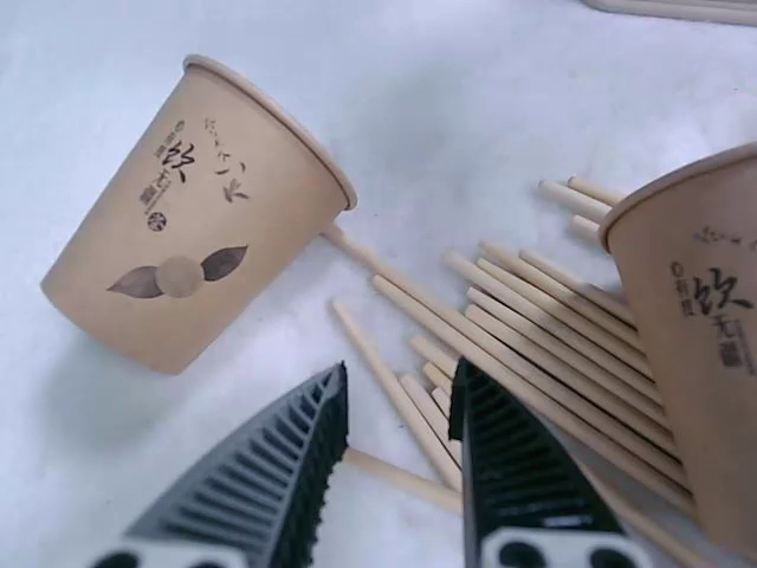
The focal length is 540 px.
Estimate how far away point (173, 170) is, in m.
0.14
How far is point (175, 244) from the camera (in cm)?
14.1
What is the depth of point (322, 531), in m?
0.15
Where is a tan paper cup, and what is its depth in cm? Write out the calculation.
Location: (225, 189)
Opposite edges: (126, 354), (283, 112)
Span in the image = sqrt((283 - 126)^2 + (354 - 112)^2) = 288 px
Real span: about 7.7 cm
Distance from the camera = focal length * real span / span in the image = 540 * 7.7 / 288 = 14.4 cm
